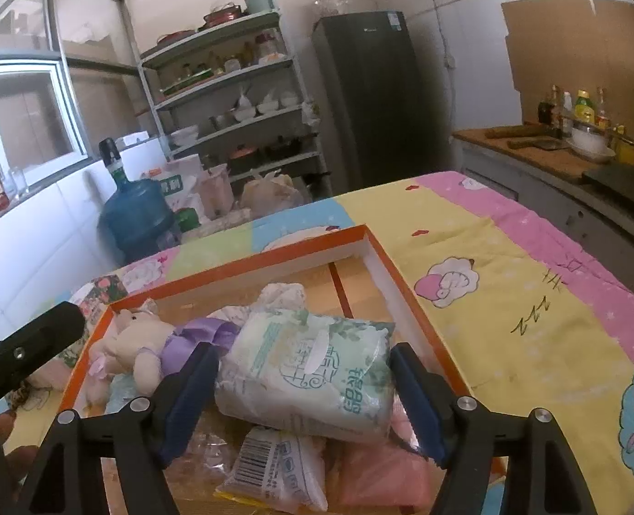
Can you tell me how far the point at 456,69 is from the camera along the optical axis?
1302 millimetres

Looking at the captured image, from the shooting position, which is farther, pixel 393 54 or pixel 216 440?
pixel 393 54

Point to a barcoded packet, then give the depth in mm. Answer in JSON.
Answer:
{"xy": [275, 467], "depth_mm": 95}

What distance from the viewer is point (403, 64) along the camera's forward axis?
1.392 meters

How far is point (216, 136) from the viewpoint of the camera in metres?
1.653

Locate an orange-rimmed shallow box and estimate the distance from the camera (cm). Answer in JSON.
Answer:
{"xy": [237, 267], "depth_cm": 25.7}

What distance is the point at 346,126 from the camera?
1.687 m

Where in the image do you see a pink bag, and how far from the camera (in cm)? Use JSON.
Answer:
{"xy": [386, 474], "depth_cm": 9.2}

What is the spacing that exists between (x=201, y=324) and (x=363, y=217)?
252 mm

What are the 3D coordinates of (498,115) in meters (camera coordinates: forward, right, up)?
(1.169, 0.993, 0.786)

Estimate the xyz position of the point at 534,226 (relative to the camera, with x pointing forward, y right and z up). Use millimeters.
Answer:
(237, 233, 36)

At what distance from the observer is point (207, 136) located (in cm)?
164.5

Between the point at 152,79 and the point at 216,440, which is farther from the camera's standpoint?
the point at 152,79

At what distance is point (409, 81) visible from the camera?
1.460 meters

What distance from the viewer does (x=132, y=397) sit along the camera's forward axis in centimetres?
13.9

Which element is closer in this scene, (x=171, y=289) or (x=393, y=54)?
(x=171, y=289)

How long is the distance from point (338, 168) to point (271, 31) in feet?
3.953

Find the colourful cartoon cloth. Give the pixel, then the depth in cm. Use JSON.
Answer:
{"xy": [531, 305], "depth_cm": 16.3}

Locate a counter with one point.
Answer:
(587, 159)

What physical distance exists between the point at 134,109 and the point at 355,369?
2214 mm

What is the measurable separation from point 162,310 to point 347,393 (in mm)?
244

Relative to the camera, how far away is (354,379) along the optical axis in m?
0.100

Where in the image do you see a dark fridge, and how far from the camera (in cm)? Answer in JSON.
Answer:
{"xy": [376, 94], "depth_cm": 150.0}
